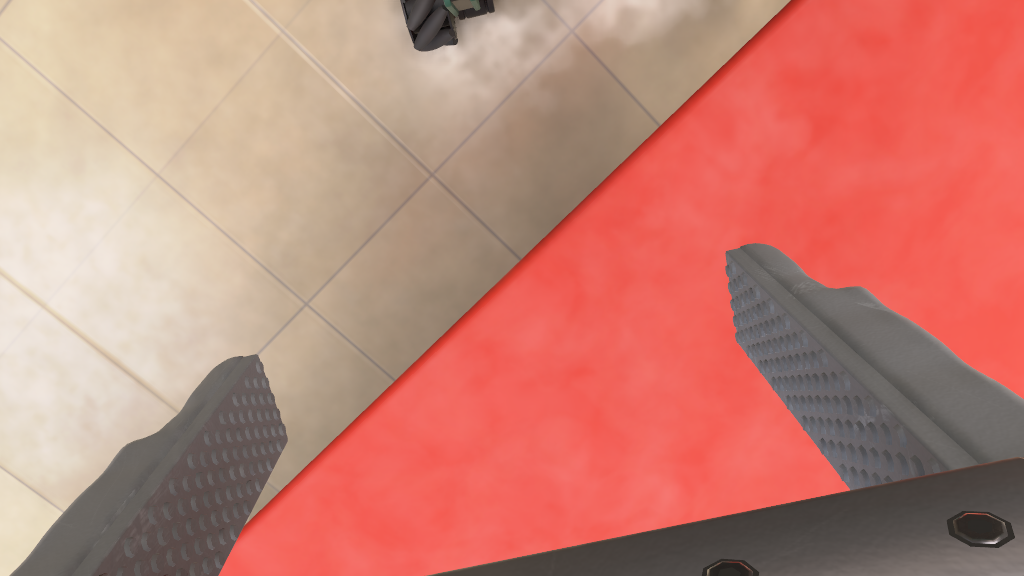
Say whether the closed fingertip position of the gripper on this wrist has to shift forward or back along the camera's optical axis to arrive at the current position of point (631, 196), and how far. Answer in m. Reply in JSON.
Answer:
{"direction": "forward", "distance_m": 0.231}

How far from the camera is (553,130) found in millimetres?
1189

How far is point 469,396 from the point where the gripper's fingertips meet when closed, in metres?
0.27

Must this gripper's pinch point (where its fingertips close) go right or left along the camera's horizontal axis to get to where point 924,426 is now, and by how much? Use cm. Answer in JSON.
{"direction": "right", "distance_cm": 5.5}

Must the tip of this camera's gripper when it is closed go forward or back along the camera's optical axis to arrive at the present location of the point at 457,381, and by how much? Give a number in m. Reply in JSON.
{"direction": "forward", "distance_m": 0.263}

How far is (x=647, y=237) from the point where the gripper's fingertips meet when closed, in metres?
0.25

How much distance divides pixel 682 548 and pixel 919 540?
19 mm

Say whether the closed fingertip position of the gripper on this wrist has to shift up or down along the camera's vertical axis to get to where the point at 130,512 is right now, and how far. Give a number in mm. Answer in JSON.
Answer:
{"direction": "down", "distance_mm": 21}

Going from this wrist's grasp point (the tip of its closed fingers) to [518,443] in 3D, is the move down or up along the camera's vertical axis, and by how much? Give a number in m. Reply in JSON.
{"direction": "down", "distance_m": 0.078}

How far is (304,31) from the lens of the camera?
1.14 meters

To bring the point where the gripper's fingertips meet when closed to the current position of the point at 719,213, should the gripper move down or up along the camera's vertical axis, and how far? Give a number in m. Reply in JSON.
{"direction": "up", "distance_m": 0.054}

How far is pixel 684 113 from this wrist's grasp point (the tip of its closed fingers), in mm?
260

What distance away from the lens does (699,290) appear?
1.422ft

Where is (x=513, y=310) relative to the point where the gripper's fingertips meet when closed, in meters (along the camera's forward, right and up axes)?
(0.250, 0.004, 0.002)

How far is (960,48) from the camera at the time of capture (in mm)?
395

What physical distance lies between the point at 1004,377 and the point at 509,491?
29.7cm

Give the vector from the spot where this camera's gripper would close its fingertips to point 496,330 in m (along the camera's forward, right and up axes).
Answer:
(0.254, -0.006, -0.010)

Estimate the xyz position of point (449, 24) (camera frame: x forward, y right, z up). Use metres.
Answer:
(1.078, -0.086, 0.365)

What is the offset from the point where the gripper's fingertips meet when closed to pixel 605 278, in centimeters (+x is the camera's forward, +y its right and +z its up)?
(24.5, 5.5, 2.0)

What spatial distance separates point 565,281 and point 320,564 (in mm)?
237
